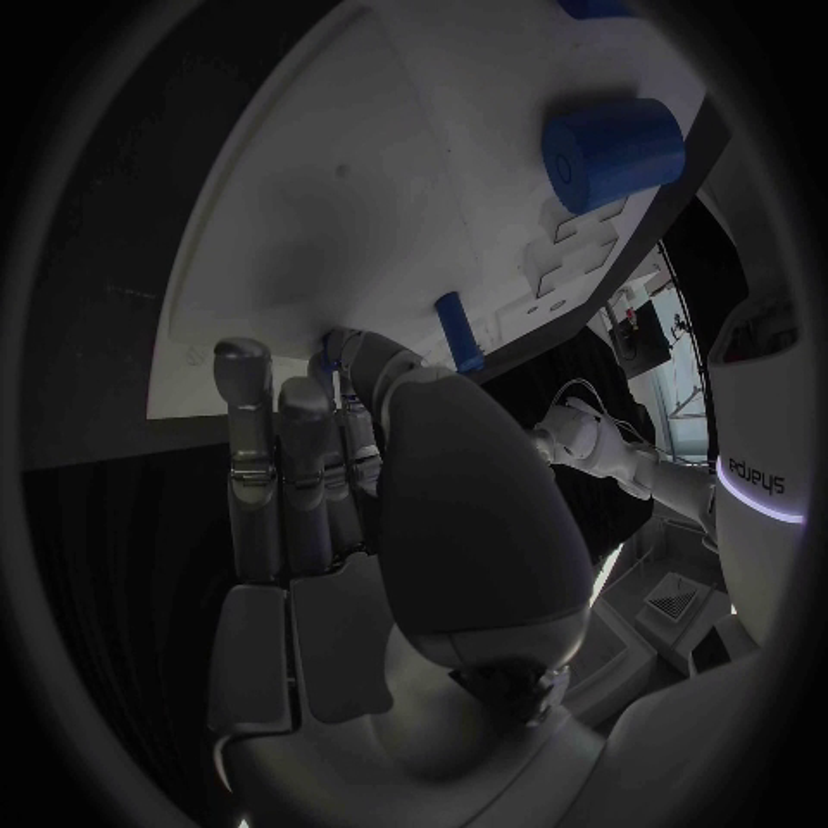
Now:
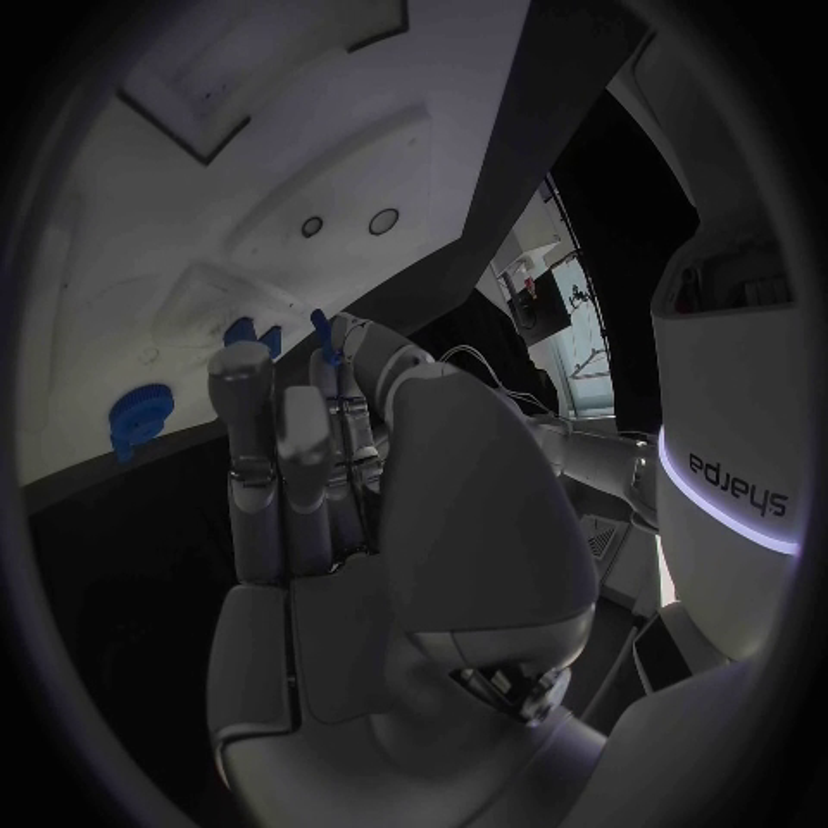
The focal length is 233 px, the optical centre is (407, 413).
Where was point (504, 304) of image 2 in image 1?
[606, 334]
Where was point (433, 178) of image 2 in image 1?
[584, 284]
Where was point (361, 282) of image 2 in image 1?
[529, 329]
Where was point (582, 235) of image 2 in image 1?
[679, 267]
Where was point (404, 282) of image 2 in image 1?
[546, 327]
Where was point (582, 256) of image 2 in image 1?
[678, 284]
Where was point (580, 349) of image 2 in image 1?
[682, 386]
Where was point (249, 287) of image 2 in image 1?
[490, 330]
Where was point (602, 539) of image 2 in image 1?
[684, 599]
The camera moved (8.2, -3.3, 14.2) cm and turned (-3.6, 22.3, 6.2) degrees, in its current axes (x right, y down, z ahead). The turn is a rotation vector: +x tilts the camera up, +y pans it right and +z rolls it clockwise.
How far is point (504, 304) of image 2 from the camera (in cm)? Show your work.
In image 1: (606, 334)
Lens distortion: too large to triangulate
Depth ~ 153.6 cm
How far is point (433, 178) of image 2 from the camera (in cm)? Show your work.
In image 1: (584, 284)
Lens distortion: too large to triangulate
Depth ~ 11.8 cm
